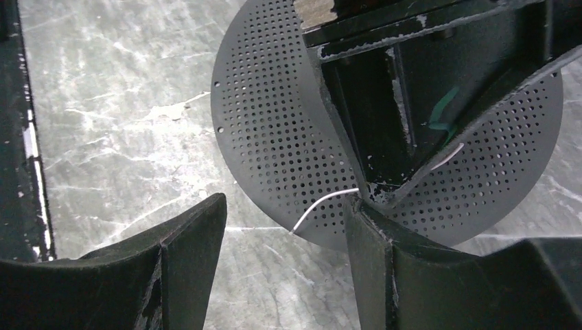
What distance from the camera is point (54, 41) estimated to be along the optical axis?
293 mm

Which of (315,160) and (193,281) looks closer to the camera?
(193,281)

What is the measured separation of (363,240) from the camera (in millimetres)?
106

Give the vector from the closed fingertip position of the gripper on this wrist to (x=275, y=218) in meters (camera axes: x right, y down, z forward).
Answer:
(-0.006, 0.011, 0.014)

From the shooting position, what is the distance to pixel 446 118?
104mm

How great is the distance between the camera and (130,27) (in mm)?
285

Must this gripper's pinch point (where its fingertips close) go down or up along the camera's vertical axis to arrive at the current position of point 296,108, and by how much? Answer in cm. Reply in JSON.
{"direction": "up", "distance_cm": 5.1}

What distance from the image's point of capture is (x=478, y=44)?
0.088 meters

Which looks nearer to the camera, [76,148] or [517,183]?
[517,183]

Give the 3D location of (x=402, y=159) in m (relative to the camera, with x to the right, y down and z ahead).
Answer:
(0.042, -0.001, 0.118)

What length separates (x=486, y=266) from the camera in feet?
0.134

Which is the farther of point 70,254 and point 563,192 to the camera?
point 70,254

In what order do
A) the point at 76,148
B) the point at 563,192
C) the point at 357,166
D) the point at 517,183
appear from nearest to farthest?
the point at 357,166 < the point at 517,183 < the point at 563,192 < the point at 76,148

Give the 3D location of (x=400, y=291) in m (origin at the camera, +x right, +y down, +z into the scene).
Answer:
(0.024, 0.030, 0.069)

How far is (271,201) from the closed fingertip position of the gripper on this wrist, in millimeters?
19

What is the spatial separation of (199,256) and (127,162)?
0.618 ft

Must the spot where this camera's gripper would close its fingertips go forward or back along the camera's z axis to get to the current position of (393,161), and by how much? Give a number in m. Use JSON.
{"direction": "back", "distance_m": 0.029}

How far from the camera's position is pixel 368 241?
0.322ft

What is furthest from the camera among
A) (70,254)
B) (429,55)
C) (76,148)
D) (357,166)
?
(76,148)

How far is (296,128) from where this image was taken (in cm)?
17.3

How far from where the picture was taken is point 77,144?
26.5cm

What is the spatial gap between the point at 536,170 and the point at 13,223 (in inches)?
15.16

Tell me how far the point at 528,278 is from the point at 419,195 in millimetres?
128

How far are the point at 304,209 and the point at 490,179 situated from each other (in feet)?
0.325

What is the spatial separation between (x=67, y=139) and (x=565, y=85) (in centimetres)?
41.8

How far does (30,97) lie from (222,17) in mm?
199

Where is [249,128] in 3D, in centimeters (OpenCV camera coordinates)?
(-2.8, -2.1, 17.7)
